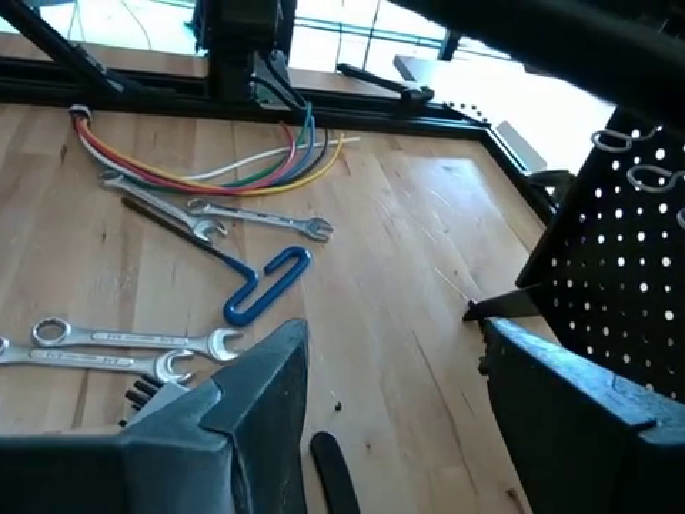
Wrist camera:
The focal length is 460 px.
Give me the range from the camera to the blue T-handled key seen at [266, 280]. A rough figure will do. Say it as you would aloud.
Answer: Forty centimetres.
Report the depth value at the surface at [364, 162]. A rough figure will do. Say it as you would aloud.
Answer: Fifty-eight centimetres.
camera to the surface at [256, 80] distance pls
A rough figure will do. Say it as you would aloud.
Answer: Fifty-eight centimetres.
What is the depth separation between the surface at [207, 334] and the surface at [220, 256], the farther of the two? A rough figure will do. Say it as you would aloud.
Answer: Six centimetres.
